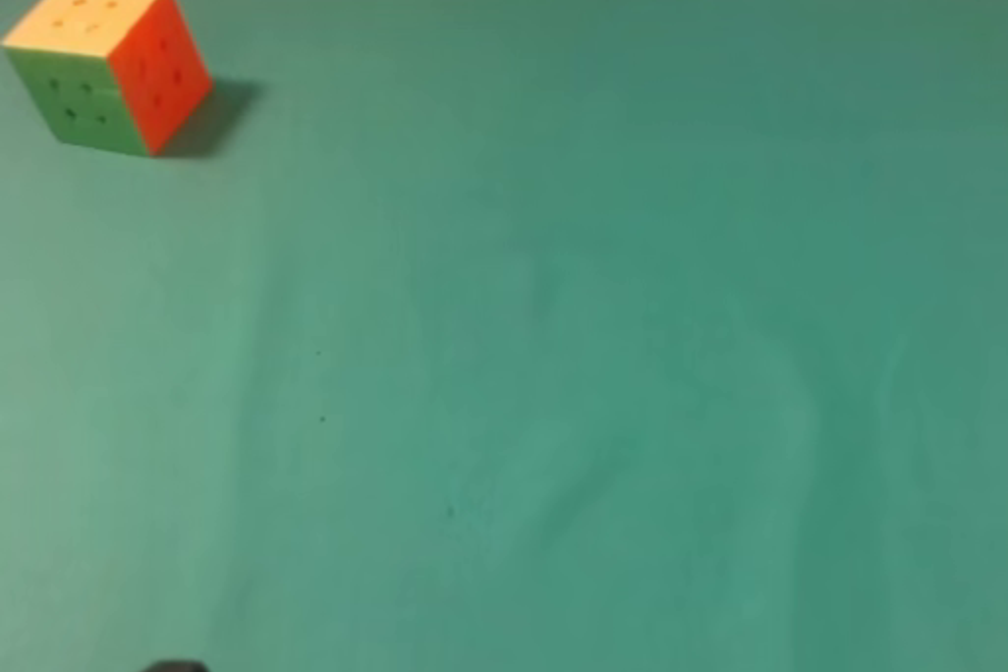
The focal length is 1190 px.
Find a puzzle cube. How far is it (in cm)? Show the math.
Pixel: (107, 59)
Opposite edges: (38, 107), (184, 22)
Size in the image = sqrt((184 - 38)^2 + (107 - 22)^2) = 169 px
Physical size ≈ 7.8 cm
Depth = focal length * physical size / size in the image = 1190 * 7.8 / 169 = 54.9 cm
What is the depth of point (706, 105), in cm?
57.6
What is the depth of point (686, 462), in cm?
43.9
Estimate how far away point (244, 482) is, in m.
0.444
